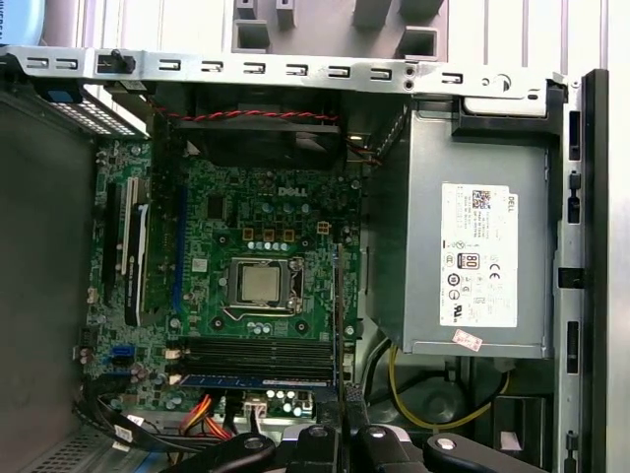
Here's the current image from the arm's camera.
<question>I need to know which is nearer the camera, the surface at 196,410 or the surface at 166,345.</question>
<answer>the surface at 196,410</answer>
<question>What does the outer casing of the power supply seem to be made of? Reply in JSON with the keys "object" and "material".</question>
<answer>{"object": "power supply casing", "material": "metal"}</answer>
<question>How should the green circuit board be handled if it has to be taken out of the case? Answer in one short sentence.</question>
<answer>Hold it by its edges and avoid touching the chips and contacts.</answer>
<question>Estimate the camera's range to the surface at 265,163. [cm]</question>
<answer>29.7 cm</answer>
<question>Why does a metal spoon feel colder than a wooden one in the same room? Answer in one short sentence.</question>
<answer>Metal conducts heat away from your hand faster than wood does.</answer>
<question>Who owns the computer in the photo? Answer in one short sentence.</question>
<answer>The photo doesn't show who owns it, so I can't tell.</answer>
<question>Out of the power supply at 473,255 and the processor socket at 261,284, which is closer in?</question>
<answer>the power supply</answer>
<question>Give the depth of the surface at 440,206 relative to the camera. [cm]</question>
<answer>21.5 cm</answer>
